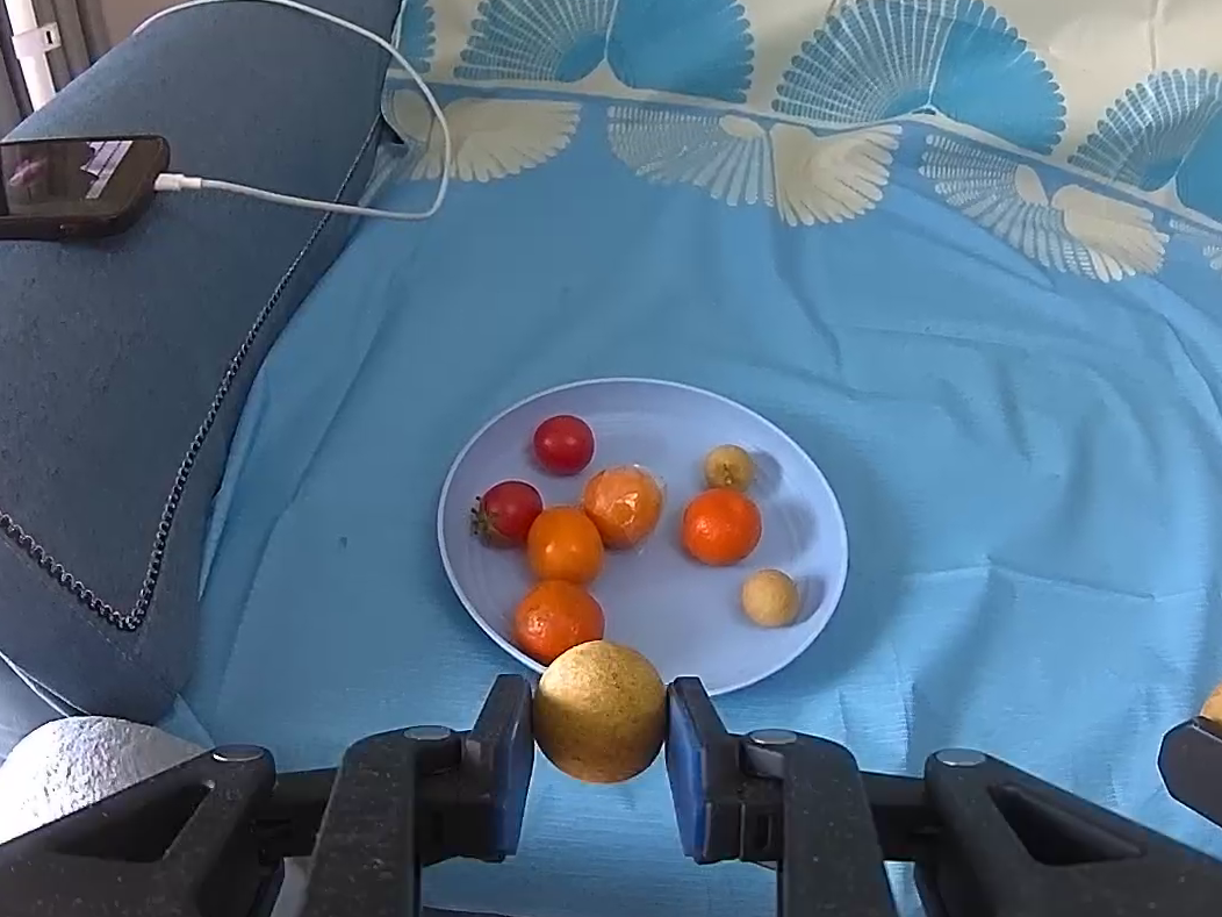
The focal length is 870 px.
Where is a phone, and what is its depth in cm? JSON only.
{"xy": [18, 191], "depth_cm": 32.5}
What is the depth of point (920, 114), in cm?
67.9
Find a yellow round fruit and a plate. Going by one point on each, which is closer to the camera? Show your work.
Yellow round fruit: pixel (598, 720), depth ≈ 12.8 cm
Plate: pixel (669, 604), depth ≈ 40.4 cm
Compare the depths: 12.8 < 40.4
Answer: yellow round fruit
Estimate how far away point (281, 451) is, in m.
0.454
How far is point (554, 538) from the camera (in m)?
0.392
